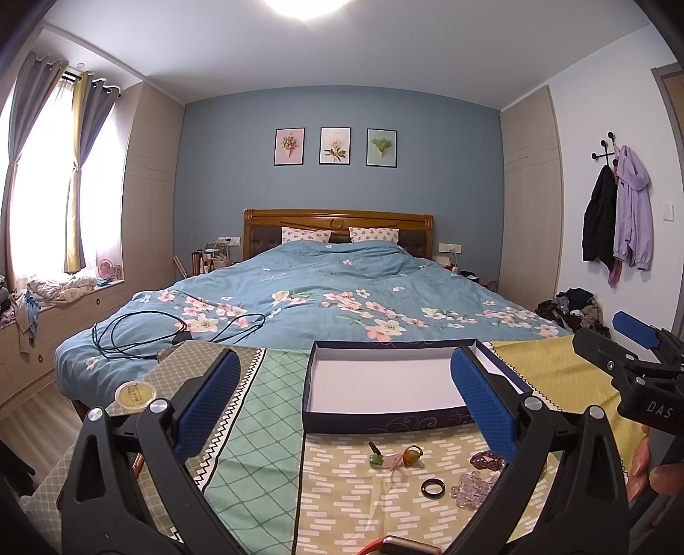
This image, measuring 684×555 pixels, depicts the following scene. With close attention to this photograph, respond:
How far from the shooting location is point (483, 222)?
8.136ft

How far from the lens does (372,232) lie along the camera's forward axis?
2.255 meters

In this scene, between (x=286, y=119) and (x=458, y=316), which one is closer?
(x=458, y=316)

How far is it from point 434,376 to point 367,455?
0.194 metres

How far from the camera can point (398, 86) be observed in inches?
85.07

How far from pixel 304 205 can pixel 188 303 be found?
1.731m

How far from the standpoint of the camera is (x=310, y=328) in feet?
2.196

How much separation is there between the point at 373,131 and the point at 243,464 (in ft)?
8.842

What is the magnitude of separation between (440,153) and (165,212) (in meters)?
2.955

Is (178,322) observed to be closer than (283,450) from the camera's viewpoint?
No

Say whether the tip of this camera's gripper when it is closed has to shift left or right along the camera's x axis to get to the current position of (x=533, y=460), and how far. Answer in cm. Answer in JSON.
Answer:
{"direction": "right", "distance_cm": 4.5}

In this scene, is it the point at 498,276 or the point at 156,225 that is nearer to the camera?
the point at 156,225

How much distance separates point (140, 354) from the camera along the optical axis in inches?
20.71

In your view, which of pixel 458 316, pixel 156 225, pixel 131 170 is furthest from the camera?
pixel 156 225

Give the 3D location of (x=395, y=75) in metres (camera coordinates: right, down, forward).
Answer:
(0.488, -1.920, 1.964)

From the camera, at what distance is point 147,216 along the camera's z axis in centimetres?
201.0

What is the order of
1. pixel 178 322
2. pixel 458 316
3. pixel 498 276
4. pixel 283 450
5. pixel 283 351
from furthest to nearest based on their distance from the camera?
1. pixel 498 276
2. pixel 458 316
3. pixel 178 322
4. pixel 283 351
5. pixel 283 450

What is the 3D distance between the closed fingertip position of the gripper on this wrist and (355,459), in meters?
0.173

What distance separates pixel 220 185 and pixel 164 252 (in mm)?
947

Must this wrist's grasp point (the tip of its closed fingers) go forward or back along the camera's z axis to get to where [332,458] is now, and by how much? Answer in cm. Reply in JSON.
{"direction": "forward", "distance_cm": 8.6}

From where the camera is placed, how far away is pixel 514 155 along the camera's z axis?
2.121 meters

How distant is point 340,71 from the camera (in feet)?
6.380

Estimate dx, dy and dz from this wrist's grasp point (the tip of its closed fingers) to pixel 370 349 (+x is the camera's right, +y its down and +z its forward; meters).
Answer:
(0.044, 0.091, 0.302)

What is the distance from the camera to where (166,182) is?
2.227 metres

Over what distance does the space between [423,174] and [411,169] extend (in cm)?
13.0

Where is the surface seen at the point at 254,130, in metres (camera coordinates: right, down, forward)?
(-0.932, -1.496, 2.311)

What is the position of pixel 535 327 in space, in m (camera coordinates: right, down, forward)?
(0.707, 0.193, 0.774)
